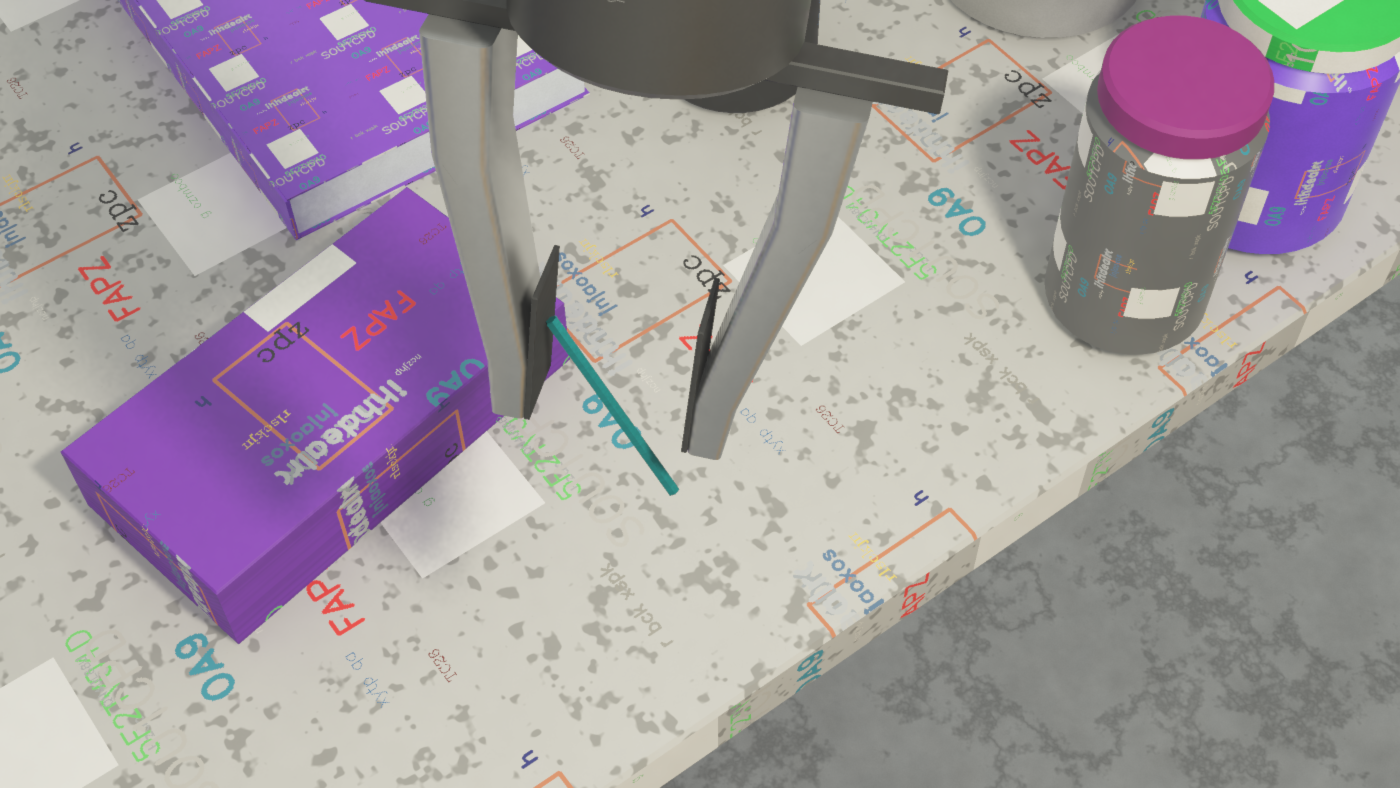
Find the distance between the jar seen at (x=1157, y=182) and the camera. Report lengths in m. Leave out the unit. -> 0.672
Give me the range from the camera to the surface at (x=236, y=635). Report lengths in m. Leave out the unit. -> 0.682
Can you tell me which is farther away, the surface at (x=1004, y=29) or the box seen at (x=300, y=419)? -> surface at (x=1004, y=29)
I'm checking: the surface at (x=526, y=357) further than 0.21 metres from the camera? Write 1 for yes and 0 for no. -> 1
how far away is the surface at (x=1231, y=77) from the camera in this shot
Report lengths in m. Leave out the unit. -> 0.668
